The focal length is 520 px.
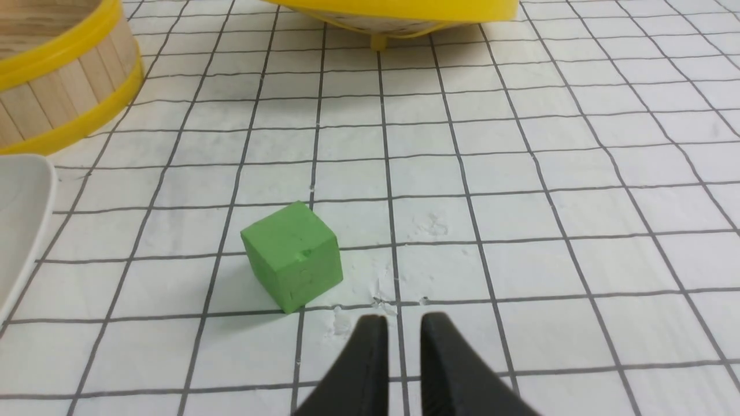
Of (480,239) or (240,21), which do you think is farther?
(240,21)

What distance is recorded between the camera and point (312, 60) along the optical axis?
45.1cm

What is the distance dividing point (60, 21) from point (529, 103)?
1.310 ft

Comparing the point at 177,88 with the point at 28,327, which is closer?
the point at 28,327

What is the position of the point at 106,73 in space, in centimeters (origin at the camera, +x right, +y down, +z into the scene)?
(-19.8, -10.4, 38.0)

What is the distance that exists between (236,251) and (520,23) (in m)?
0.351

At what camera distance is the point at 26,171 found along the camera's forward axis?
309 millimetres

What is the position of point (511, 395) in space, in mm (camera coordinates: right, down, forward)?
(20, 28, 82)

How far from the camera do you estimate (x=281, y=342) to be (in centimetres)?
25.3

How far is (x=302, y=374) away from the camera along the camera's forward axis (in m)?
0.241

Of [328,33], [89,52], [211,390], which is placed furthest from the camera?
[328,33]

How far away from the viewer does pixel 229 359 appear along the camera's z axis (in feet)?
0.811

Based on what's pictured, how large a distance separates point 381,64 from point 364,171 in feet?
0.463

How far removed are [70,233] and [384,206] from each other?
18.5 cm

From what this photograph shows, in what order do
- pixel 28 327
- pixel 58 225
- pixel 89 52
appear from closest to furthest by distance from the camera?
pixel 28 327
pixel 58 225
pixel 89 52

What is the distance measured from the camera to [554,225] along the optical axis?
0.997ft

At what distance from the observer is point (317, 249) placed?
249 millimetres

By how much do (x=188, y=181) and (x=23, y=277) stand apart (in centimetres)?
10.9

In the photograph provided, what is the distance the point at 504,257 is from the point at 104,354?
0.207 m

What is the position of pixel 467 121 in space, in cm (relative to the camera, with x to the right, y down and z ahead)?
(6.3, -7.0, 38.1)

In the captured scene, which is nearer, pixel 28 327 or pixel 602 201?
pixel 28 327

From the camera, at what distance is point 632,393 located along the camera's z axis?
229 mm

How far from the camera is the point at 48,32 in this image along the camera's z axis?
43.9 centimetres
